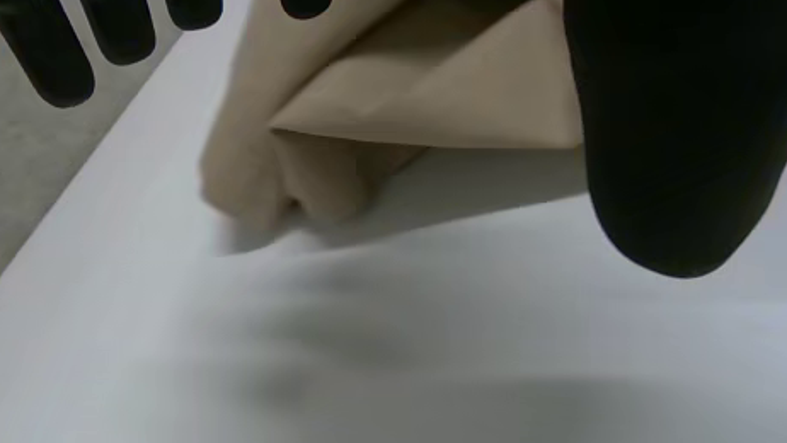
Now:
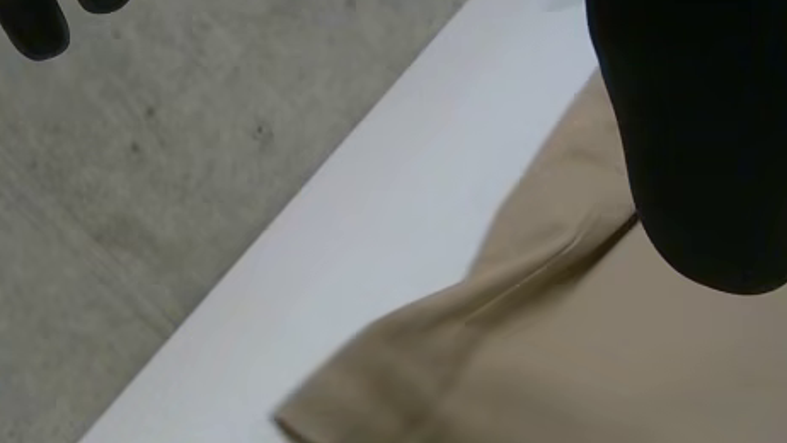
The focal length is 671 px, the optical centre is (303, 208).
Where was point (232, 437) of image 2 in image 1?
[87, 352]
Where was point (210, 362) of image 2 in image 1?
[45, 292]
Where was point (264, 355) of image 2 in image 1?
[114, 259]
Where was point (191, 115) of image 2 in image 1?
out of view
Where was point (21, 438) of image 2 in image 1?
out of view
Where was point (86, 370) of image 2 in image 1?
out of view
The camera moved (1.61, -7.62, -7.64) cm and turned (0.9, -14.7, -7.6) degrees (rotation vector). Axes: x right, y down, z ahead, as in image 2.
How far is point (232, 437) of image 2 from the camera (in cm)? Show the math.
Match in image 1: (87, 352)
Lens distortion: small
Corrected for the turn = (87, 352) rotated by (-0.9, 14.7, 7.6) degrees = (249, 338)
Parallax in y = 338 − 437 = -99 px
Pixels from centre = 338 − 208 = 130 px
Depth = (focal length × move down − pixels from centre × move ahead) ÷ parallax = (671 × (-7.62) − 130 × (-7.64)) ÷ (-99) = (-5113.02 − (-993.2)) ÷ (-99) = -4119.82 ÷ (-99) = 41.6 cm
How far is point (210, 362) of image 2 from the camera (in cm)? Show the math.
Match in image 1: (45, 292)
Lens distortion: small
Corrected for the turn = (45, 292) rotated by (-0.9, 14.7, 7.6) degrees = (219, 275)
Parallax in y = 275 − 362 = -87 px
Pixels from centre = 275 − 208 = 67 px
Depth = (focal length × move down − pixels from centre × move ahead) ÷ parallax = (671 × (-7.62) − 67 × (-7.64)) ÷ (-87) = (-5113.02 − (-511.88)) ÷ (-87) = -4601.14 ÷ (-87) = 52.9 cm
